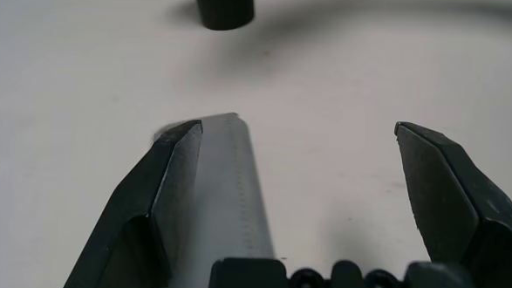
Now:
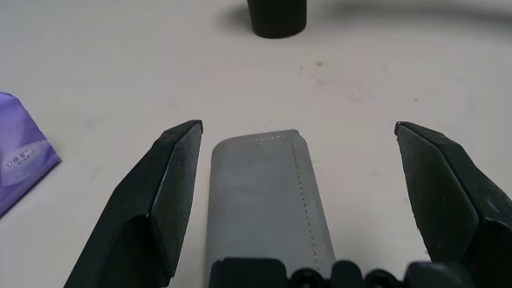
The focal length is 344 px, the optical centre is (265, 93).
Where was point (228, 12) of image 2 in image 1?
[176, 7]
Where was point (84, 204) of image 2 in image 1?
[20, 207]
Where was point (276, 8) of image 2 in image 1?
out of view
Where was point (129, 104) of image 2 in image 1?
[72, 102]
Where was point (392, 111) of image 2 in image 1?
[335, 94]
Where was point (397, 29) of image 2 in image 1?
[342, 17]
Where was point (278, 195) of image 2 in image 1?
[217, 180]
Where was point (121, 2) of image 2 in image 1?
[67, 0]
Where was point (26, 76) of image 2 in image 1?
out of view
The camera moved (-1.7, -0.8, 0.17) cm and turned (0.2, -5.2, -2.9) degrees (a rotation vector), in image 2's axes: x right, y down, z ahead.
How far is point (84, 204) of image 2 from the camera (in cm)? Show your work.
Same point in image 1: (20, 207)
Lens distortion: small
With the camera's turn undone = (20, 207) rotated by (-0.2, 5.2, 2.9) degrees = (59, 191)
Parallax in x = 59 - 84 = -25 px
Pixels from centre = 59 - 265 = -206 px
Depth = (focal length * move right - pixels from centre * move ahead) / parallax = (344 * (-1.7) - (-206) * 0.17) / (-25) = (-584.8 - (-35.02)) / (-25) = -549.78 / (-25) = 22.0 cm
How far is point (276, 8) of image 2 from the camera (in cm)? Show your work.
Same point in image 1: out of view, so can't triangulate
Depth ≈ 33.7 cm
